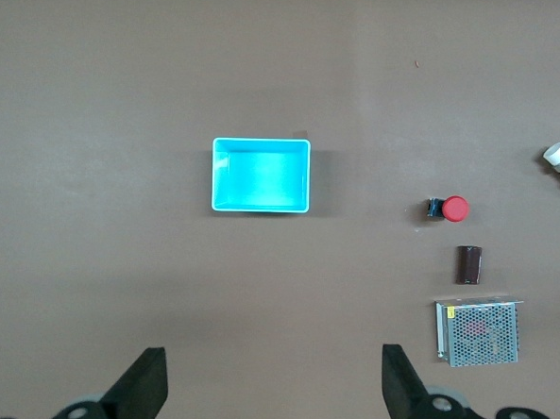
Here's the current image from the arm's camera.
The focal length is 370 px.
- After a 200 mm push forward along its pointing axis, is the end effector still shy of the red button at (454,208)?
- yep
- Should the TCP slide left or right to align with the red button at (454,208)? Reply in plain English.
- In this image, the red button at (454,208) sits on the gripper's right.
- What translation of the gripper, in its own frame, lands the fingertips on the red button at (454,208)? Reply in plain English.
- Measured from the fingertips in the gripper's own frame, the red button at (454,208) lies 234 mm right, 42 mm up and 369 mm forward.
